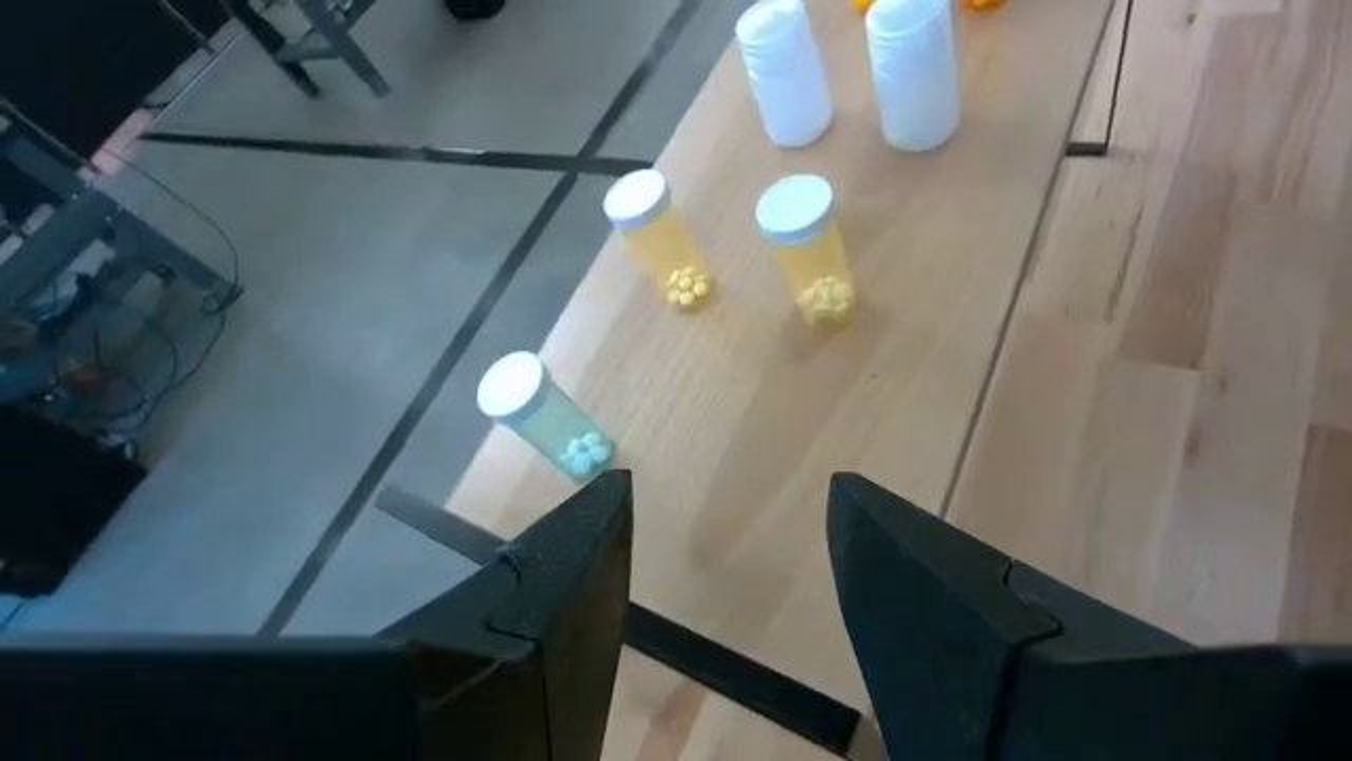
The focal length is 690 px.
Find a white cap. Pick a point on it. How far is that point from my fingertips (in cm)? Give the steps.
Where the fingertips would meet: at (743, 505), depth ≈ 11.0 cm
White cap: at (795, 203), depth ≈ 23.2 cm
Ahead = object depth − fingertip depth = 23.2 − 11.0 = 12.2 cm
Right of the fingertips ≈ 2.9 cm
Down from the fingertips ≈ -8.1 cm
Total distance = √(ahead² + right² + down²) = √(12.2² + 2.9² + (-8.1)²) = 14.9 cm
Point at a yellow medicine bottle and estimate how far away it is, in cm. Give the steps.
Pixel: (641, 212)
Edges: (635, 255), (686, 230)
Size in the image = √((686 − 635)² + (255 − 230)²) = 57 px
Actual size ≈ 2.3 cm
Distance from the camera = focal length × actual size / size in the image = 690 × 2.3 / 57 = 27.8 cm
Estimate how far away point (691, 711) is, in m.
0.360
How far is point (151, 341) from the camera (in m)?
2.622
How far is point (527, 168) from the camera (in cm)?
227.3
